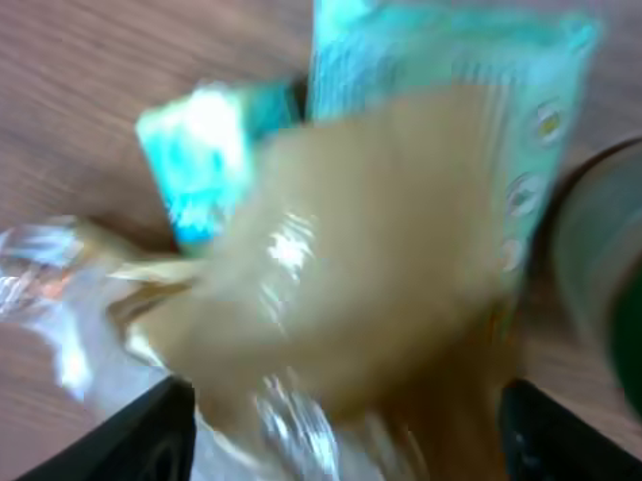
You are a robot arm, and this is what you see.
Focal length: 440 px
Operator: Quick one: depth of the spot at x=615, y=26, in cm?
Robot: 12
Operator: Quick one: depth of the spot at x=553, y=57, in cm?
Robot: 10
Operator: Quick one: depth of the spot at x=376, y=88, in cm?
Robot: 11
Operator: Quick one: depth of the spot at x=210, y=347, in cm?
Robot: 11
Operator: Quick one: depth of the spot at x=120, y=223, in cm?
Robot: 19
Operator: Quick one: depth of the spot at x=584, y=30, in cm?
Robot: 10
